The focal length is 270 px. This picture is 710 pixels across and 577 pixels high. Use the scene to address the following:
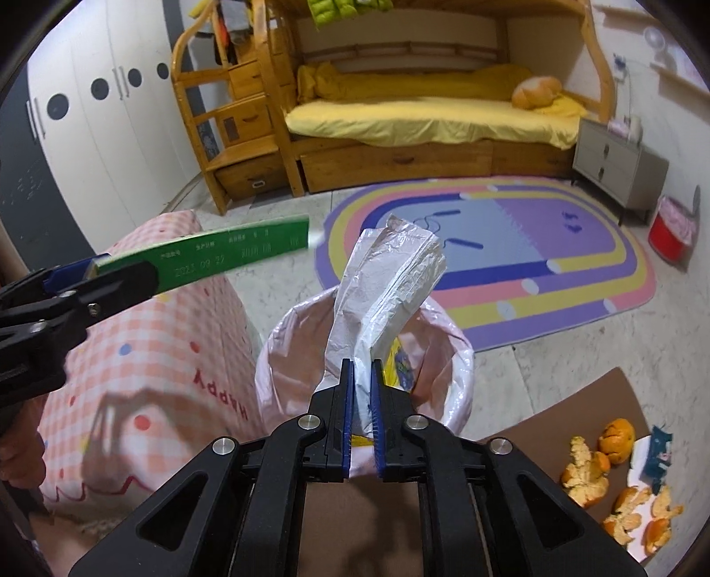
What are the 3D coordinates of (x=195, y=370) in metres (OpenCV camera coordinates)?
(-0.168, 0.071, 0.240)

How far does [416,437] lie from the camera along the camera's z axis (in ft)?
0.227

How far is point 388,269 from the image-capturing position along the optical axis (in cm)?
13.7

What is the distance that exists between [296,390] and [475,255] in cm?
69.8

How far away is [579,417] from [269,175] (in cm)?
151.3

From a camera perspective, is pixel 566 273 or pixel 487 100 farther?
pixel 487 100

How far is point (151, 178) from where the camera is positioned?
4.326ft

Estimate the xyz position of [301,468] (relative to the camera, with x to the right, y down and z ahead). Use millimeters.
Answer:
(-15, 44, 62)

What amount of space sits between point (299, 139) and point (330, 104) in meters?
0.436

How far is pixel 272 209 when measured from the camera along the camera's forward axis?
48.14 inches

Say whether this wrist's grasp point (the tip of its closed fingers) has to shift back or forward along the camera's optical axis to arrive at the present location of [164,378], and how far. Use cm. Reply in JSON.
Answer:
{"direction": "forward", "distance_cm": 6.3}

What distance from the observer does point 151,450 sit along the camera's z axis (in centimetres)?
13.5

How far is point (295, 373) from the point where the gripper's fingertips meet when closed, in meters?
0.285

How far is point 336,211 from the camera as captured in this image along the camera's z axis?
3.610 feet

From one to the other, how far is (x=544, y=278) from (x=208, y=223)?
154.6 centimetres

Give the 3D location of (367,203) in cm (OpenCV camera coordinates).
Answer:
(3.8, -41.9, 111.3)

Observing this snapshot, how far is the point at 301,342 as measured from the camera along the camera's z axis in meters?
0.402

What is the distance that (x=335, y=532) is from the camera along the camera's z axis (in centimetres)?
17.4

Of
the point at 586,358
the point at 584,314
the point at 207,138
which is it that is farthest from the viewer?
the point at 207,138

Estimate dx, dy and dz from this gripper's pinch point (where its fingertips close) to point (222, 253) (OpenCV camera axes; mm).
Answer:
(-76, -63, 6)

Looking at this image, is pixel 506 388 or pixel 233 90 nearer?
pixel 506 388

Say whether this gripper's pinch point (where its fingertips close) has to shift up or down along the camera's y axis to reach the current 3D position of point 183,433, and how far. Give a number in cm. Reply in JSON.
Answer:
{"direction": "down", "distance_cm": 7.0}

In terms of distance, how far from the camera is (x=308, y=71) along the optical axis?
1368 mm

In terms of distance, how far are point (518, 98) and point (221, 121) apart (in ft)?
6.110

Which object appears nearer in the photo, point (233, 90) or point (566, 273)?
point (566, 273)

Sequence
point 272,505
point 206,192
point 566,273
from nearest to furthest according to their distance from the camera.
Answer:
point 272,505, point 566,273, point 206,192

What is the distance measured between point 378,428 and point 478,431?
0.515 meters
